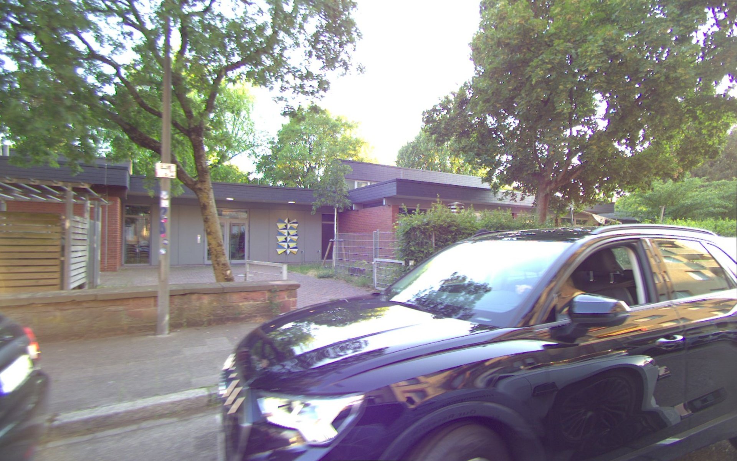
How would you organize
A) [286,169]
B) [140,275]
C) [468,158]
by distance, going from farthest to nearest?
[286,169], [468,158], [140,275]

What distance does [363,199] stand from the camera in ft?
64.1

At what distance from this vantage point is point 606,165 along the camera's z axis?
41.5 feet

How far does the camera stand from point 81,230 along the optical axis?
8.84 m

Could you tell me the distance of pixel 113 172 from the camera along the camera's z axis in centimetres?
1358

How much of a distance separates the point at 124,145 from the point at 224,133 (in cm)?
218

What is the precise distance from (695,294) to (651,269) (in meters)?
0.46

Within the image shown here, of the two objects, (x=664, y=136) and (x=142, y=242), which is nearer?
(x=664, y=136)

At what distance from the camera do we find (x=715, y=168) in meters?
35.9

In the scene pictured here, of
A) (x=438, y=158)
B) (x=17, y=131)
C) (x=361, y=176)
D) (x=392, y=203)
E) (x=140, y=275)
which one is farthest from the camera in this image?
(x=438, y=158)

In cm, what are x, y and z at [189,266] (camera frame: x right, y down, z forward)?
(-742, 128, 1539)

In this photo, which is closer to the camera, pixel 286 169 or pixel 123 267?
pixel 123 267

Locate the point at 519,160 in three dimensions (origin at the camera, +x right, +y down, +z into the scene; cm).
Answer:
(544, -259, 1387)

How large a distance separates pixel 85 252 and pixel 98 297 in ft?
15.7

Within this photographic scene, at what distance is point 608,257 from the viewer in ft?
8.20

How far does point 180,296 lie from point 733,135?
159 ft

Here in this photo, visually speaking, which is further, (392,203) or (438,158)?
(438,158)

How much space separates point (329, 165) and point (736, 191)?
94.9 ft

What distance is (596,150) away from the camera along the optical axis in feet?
34.8

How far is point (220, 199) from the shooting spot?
18.6 meters

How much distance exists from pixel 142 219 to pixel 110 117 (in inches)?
540

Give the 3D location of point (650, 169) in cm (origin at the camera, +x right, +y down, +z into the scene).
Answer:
(1159, -255, 1567)

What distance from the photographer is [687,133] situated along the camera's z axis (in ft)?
43.4
